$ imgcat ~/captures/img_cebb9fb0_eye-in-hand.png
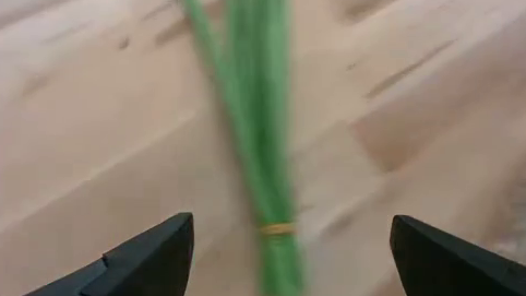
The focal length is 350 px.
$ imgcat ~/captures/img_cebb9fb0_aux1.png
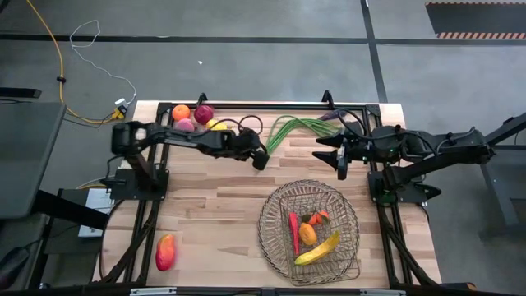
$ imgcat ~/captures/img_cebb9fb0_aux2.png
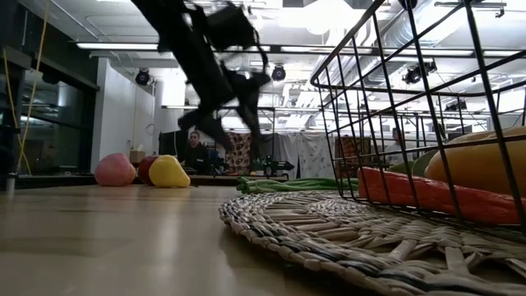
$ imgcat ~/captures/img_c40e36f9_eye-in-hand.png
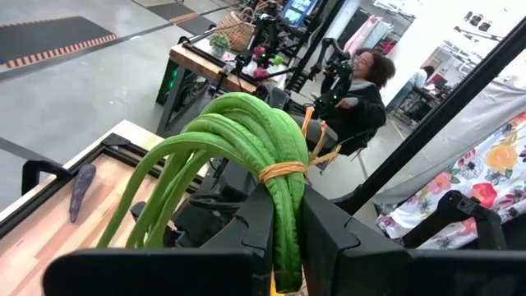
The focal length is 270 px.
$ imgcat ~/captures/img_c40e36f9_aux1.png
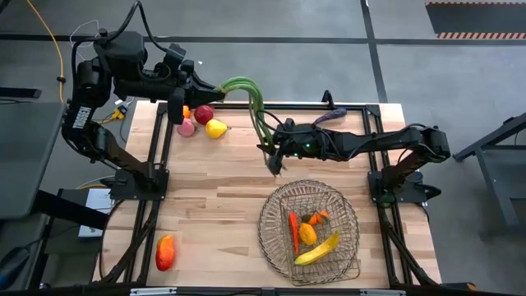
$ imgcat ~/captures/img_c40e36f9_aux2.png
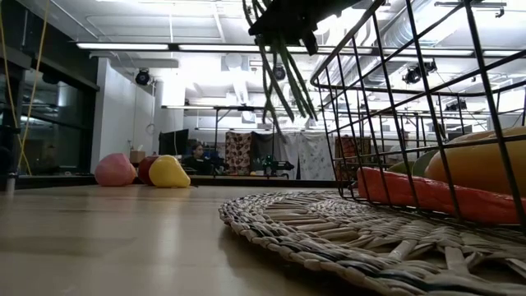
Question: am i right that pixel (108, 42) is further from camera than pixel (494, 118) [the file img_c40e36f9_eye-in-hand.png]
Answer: yes

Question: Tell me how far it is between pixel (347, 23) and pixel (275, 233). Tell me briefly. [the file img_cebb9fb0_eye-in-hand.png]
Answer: Straight line: 14.8 centimetres.

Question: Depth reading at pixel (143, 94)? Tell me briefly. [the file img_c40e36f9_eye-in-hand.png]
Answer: Looks like 269.7 centimetres.

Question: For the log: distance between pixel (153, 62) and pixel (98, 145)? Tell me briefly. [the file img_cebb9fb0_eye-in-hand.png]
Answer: approx 5.4 centimetres

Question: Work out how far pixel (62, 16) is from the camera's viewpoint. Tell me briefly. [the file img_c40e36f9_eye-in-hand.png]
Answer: It's about 306.9 centimetres away.

